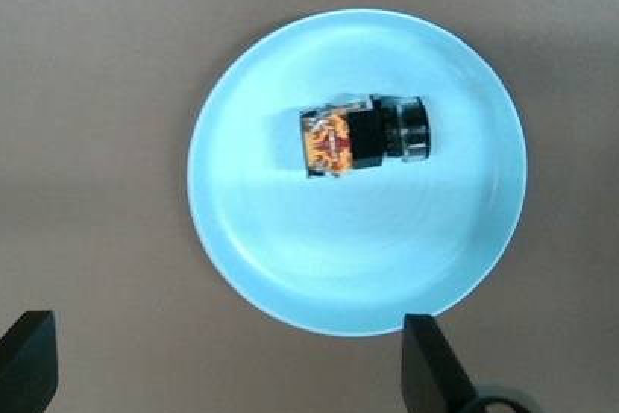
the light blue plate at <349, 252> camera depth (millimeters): 346
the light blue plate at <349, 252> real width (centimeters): 18.6
